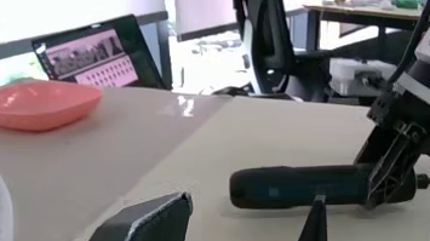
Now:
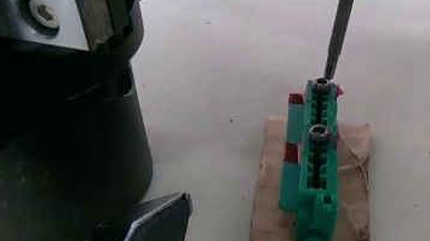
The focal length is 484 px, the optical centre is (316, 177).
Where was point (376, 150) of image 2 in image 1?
out of view
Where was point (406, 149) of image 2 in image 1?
out of view
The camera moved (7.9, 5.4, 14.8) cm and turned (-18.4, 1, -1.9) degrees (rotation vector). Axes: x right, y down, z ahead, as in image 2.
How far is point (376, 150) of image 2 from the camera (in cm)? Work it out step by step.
Match in image 1: out of view, so can't triangulate
Estimated depth ≈ 13.7 cm
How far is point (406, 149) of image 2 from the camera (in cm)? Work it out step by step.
Match in image 1: out of view, so can't triangulate
Estimated depth ≈ 13.9 cm
